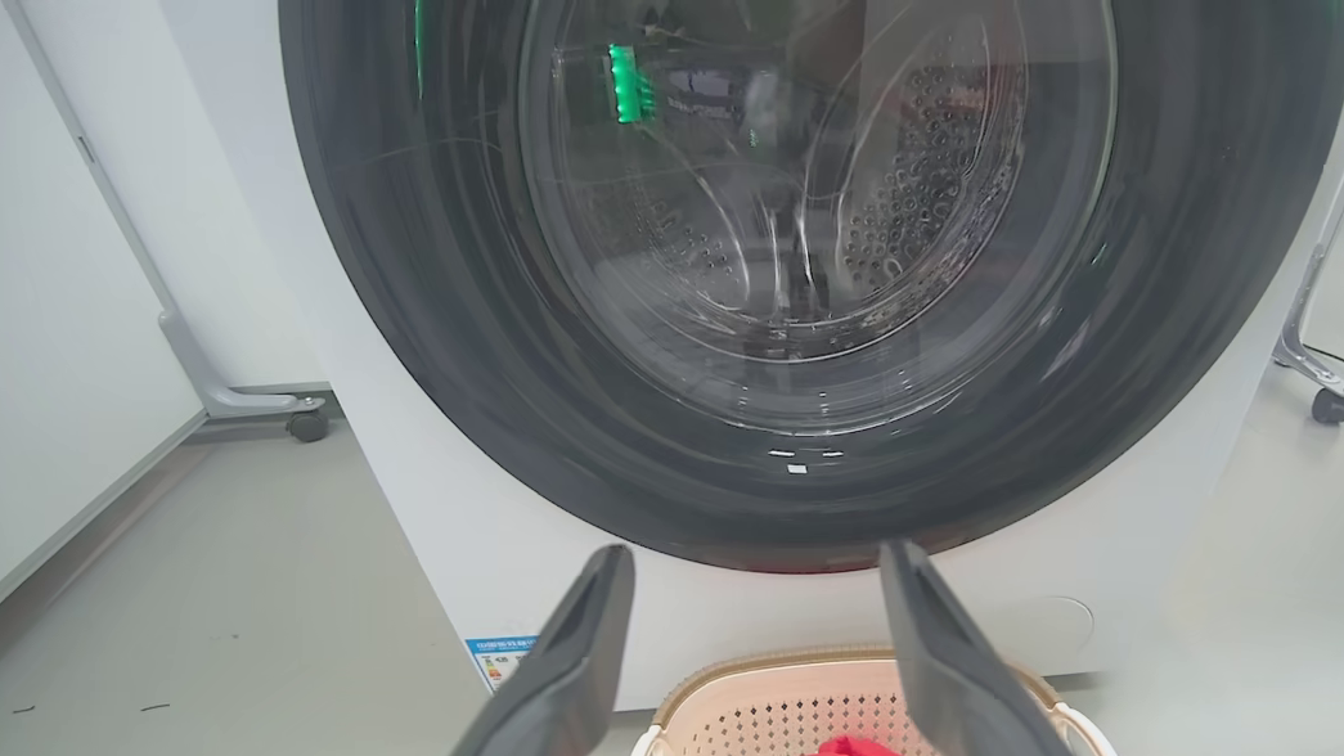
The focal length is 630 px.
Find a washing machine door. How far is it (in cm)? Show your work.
Pixel: (439, 323)
Edges: (354, 286), (1263, 286)
Apparent size = 1263 − 354 = 909 px
Physical size ≈ 44.9 cm
Distance from the camera = focal length × physical size / apparent size = 630 × 44.9 / 909 = 31.1 cm
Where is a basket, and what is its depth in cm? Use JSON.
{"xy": [760, 670], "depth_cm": 45.6}
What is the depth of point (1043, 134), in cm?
32.9
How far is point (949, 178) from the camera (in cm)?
35.9
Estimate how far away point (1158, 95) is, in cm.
28.4
